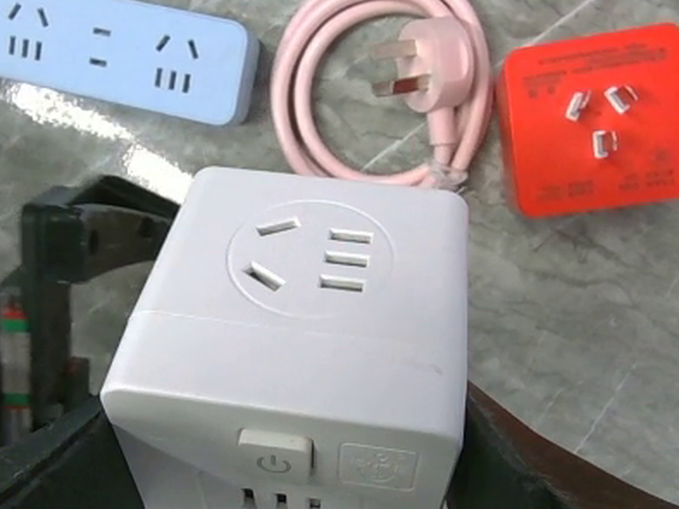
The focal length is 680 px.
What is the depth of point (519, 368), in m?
0.32
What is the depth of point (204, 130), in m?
0.32
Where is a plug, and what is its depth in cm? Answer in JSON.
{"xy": [283, 390], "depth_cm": 10.7}
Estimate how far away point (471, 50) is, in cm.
27.8
